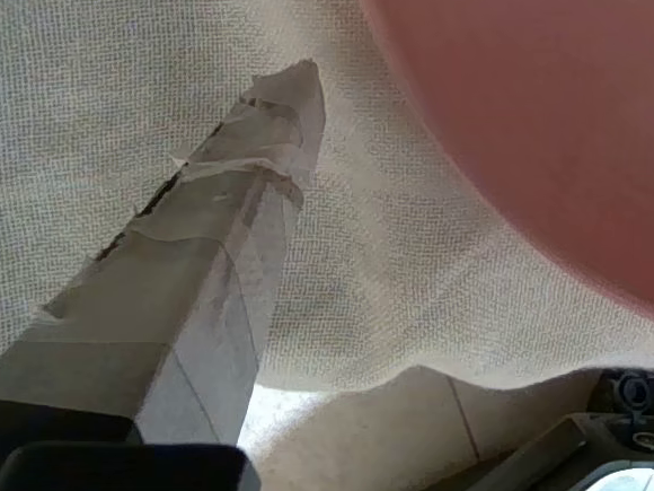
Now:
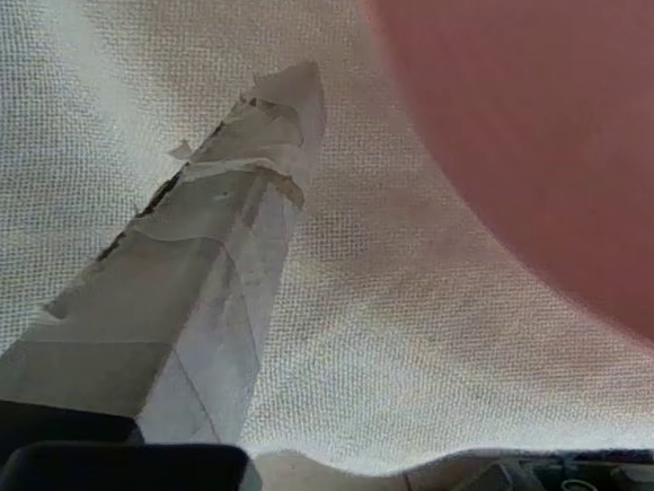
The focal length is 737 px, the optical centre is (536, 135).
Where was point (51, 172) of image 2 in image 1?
[222, 103]
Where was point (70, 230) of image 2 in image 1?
hidden
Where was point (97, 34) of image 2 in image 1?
out of view
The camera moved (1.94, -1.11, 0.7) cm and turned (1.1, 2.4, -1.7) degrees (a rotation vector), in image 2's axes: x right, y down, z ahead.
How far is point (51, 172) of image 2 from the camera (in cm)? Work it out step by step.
In image 1: (222, 103)
Lens distortion: too large to triangulate
Depth by eye ≈ 12.1 cm
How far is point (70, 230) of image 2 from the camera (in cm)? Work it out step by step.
In image 1: hidden, so can't triangulate
Depth by eye ≈ 12.3 cm
